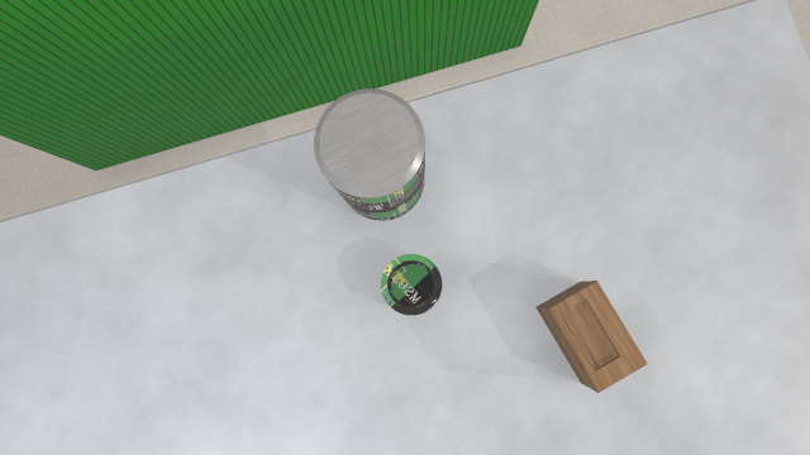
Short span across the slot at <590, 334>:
0.8 inches
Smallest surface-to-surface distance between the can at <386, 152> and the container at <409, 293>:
1.2 inches
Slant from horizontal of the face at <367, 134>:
0 deg
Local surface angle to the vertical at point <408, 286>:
90 deg
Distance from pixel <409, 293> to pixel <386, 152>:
5.7 inches
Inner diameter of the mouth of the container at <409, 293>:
1.4 inches
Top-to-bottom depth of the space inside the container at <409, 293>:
1.1 inches
